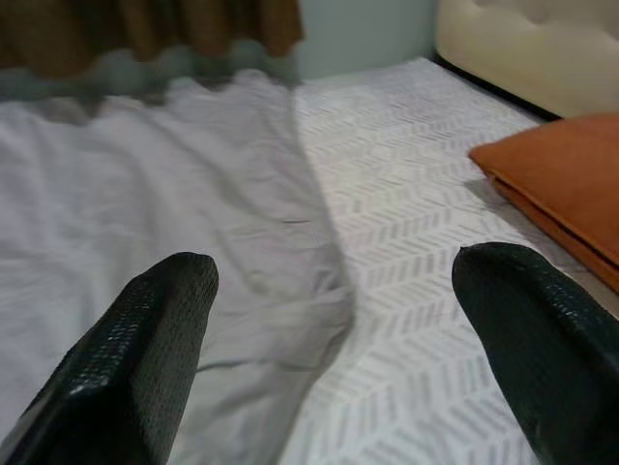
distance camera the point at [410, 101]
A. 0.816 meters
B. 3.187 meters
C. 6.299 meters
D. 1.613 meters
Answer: A
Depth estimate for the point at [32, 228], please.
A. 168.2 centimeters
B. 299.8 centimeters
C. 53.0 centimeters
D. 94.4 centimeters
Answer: C
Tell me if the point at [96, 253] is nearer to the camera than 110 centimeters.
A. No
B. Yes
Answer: B
